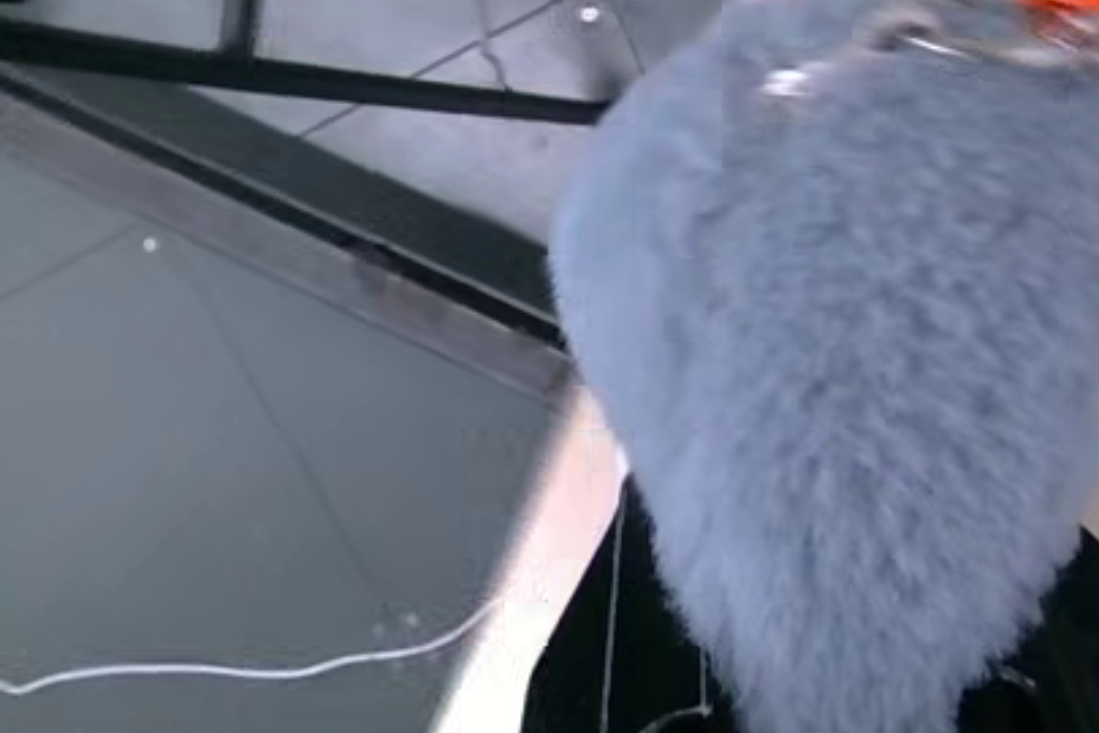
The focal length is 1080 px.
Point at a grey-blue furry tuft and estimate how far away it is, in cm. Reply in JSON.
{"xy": [875, 310], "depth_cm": 6.2}
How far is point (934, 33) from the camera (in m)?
0.07
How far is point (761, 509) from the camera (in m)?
0.06
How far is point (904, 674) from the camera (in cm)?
6.1
